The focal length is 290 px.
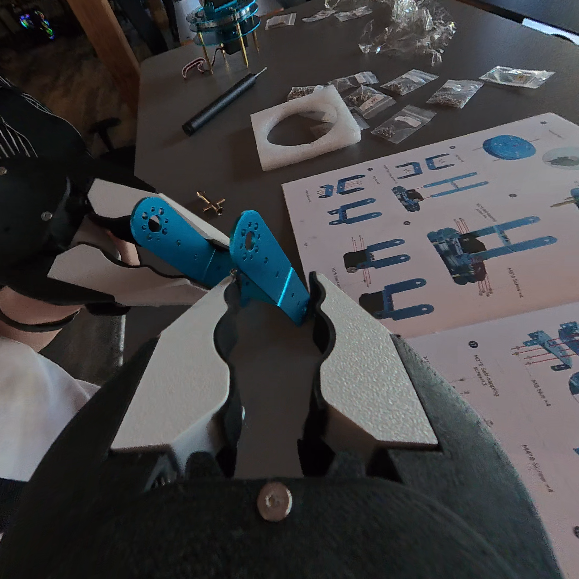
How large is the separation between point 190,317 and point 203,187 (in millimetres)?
290

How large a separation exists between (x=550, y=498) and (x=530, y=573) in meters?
0.149

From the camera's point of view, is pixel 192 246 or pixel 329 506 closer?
pixel 329 506

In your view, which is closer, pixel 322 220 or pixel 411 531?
pixel 411 531

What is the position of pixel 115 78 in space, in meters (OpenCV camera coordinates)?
(-1.756, -2.098, 2.898)

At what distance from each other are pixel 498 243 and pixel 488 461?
208mm

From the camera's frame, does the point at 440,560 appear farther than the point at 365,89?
No

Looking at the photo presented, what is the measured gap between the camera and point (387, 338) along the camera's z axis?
0.093 metres

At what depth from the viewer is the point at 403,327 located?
20.5 centimetres

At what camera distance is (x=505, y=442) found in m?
0.161

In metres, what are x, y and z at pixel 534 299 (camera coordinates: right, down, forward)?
(0.165, 0.007, 0.203)

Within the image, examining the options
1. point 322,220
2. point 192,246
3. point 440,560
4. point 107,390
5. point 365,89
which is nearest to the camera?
point 440,560

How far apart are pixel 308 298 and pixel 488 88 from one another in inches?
14.40

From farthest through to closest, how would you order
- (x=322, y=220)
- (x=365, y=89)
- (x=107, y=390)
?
1. (x=365, y=89)
2. (x=322, y=220)
3. (x=107, y=390)

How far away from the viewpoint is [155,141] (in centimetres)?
43.6

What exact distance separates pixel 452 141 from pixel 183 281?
1.030ft

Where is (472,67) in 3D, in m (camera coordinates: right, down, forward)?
(0.233, -0.284, 0.392)

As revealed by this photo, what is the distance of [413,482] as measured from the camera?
5.6 centimetres

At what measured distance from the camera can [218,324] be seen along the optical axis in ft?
0.320

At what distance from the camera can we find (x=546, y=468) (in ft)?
0.500

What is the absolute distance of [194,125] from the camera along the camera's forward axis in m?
0.419

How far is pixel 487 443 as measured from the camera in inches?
2.50

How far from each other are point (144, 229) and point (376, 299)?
0.525 ft
